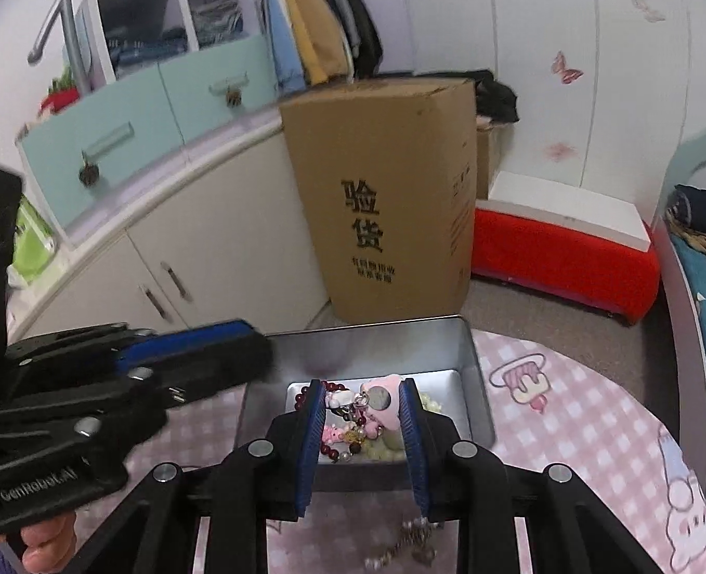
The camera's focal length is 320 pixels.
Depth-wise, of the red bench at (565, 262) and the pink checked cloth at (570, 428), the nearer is the pink checked cloth.
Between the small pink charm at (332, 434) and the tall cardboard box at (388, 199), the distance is 26 inches.
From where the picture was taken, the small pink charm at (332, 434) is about 8 inches away.
